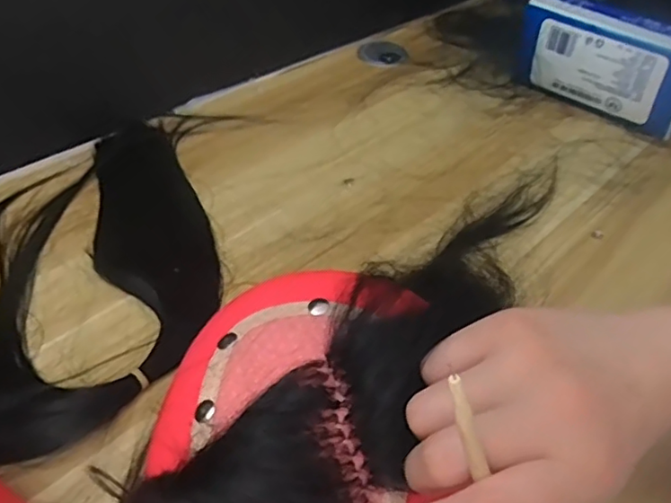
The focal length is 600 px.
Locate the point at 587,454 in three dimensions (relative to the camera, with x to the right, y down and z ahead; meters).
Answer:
(0.082, 0.066, 0.187)

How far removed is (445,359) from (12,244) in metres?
0.37

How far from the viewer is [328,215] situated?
1.611 ft

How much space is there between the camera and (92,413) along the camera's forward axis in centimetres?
36.2

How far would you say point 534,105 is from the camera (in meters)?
0.63

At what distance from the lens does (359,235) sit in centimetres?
47.5

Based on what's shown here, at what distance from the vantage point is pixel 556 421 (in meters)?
0.19

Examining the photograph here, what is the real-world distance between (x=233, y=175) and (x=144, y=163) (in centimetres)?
7.8

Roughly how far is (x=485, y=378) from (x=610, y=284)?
0.31m

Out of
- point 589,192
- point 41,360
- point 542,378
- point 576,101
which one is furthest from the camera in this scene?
point 576,101

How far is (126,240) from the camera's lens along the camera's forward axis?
1.527 feet

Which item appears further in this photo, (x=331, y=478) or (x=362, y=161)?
(x=362, y=161)

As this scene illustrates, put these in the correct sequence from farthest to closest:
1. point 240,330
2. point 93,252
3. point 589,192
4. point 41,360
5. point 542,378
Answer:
point 589,192
point 93,252
point 41,360
point 240,330
point 542,378

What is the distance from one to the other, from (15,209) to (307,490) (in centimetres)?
38.5

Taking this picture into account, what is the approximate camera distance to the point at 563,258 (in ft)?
1.54

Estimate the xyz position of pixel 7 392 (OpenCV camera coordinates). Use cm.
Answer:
(-19.1, 8.3, 37.5)

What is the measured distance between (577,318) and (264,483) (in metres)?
0.13

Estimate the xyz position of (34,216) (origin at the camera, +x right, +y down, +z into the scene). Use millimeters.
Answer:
(-228, -26, 489)

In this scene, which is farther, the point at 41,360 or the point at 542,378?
the point at 41,360

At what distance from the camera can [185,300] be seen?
42.2 centimetres

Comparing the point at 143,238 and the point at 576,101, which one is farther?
the point at 576,101

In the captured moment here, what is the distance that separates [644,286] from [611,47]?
0.25 m

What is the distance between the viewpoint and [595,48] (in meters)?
0.58
